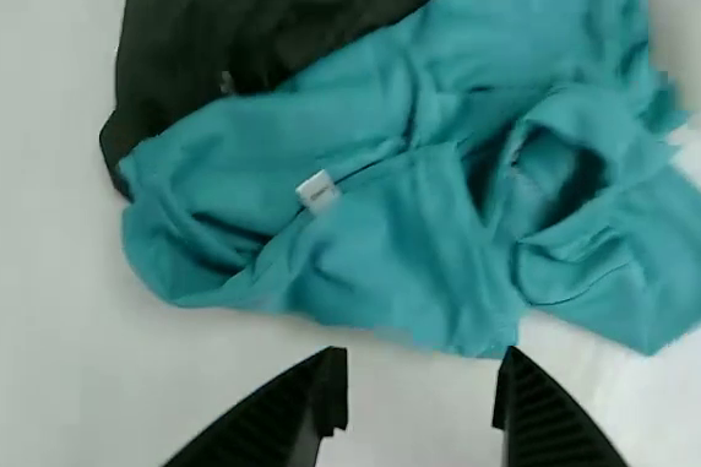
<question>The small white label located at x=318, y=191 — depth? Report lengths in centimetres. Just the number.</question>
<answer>23</answer>
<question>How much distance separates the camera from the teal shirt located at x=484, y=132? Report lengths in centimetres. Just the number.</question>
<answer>22</answer>
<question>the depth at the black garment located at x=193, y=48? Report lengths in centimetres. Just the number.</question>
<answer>24</answer>
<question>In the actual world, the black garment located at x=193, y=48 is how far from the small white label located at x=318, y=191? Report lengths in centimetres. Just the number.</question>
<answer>9</answer>
